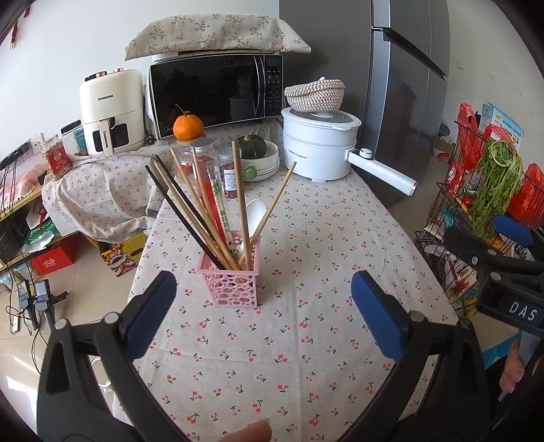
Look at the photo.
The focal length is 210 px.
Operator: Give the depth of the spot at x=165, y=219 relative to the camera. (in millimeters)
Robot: 457mm
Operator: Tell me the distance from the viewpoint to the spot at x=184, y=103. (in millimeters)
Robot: 539mm
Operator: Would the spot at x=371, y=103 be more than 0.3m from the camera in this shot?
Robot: Yes
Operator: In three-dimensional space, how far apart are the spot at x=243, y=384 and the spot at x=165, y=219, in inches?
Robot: 15.2in
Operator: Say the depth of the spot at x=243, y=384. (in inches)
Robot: 8.0in
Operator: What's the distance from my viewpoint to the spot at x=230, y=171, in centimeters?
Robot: 47.4cm
